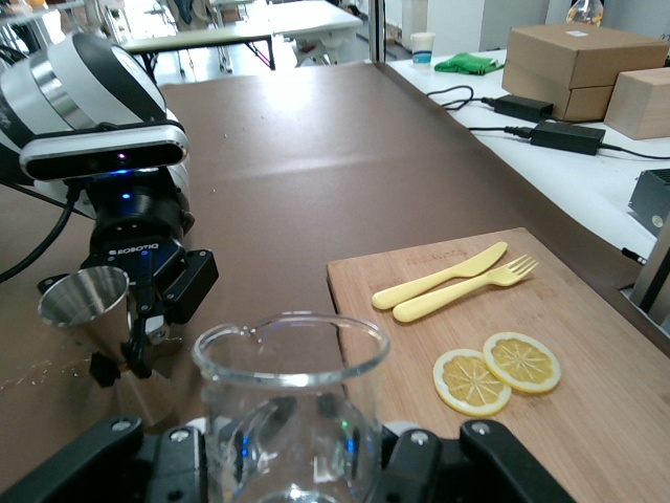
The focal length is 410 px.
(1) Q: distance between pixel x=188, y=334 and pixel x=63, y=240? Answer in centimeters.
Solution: 30.3 centimeters
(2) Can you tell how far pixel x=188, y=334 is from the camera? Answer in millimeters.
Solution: 400 millimeters
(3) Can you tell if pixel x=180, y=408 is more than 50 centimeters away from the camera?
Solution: nope
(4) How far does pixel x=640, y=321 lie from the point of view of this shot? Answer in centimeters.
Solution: 35.8 centimeters
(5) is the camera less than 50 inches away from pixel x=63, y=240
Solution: yep
